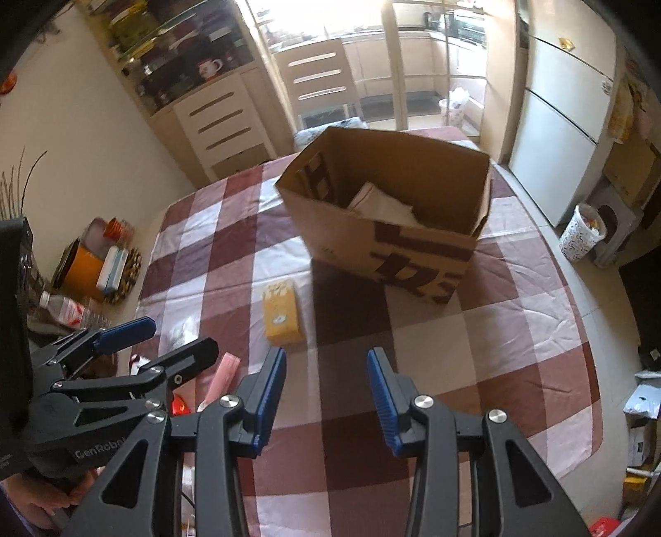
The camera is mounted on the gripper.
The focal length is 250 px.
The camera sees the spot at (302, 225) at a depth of 32.2 centimeters.
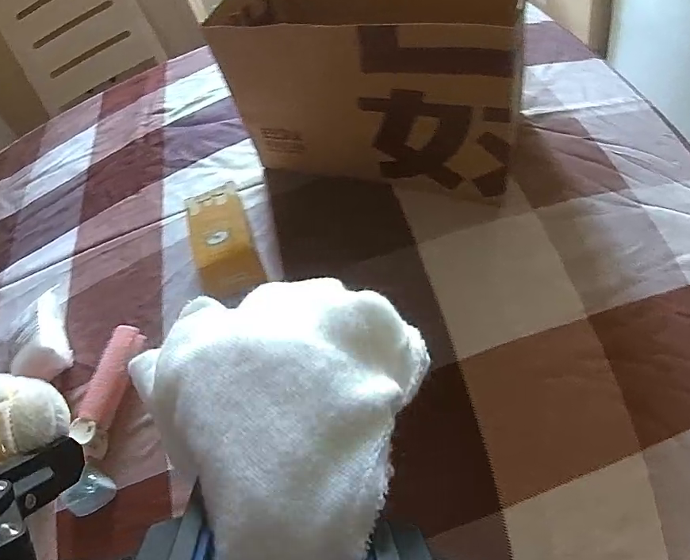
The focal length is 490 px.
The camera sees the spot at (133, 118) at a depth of 57.5 centimeters.
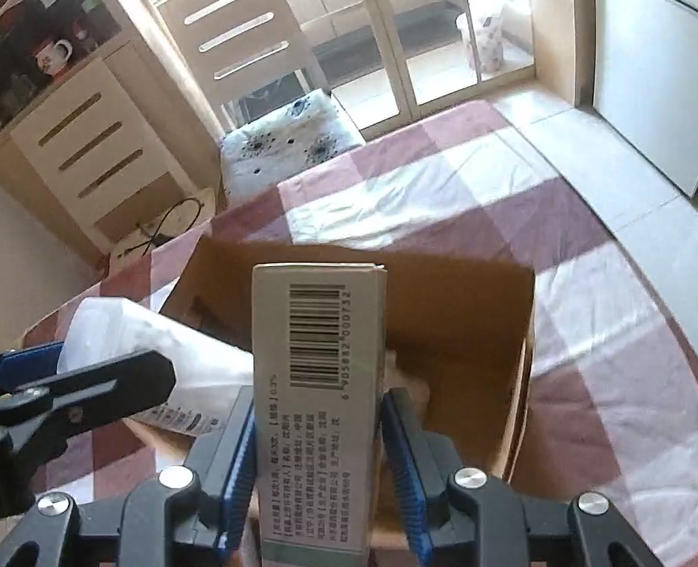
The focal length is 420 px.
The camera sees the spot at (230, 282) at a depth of 31.8 centimeters.
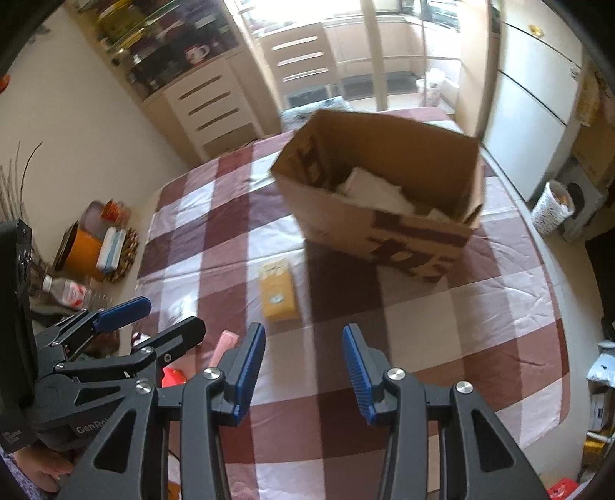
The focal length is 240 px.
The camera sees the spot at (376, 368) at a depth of 8.3 centimeters.
